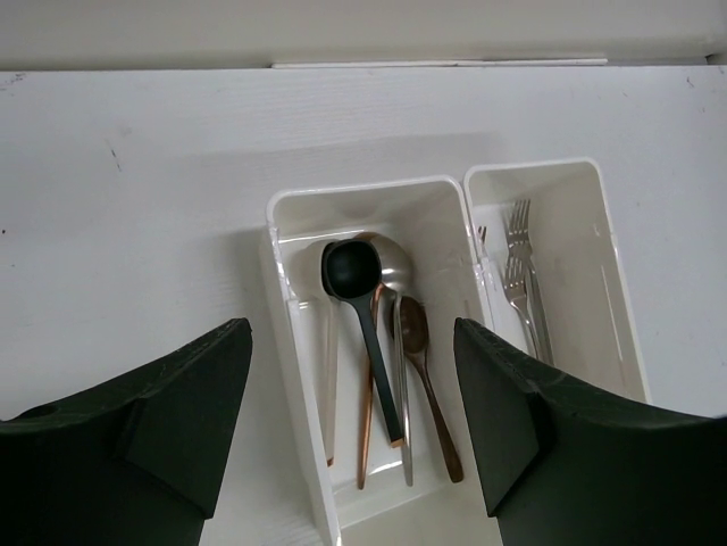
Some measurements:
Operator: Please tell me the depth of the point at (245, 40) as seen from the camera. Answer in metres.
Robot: 0.343
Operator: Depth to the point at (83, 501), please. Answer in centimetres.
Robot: 6.4
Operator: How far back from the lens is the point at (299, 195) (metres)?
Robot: 0.275
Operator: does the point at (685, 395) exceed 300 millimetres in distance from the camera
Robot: yes
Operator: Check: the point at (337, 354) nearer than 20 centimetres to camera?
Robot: no
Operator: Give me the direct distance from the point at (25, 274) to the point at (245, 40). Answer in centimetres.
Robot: 23.1
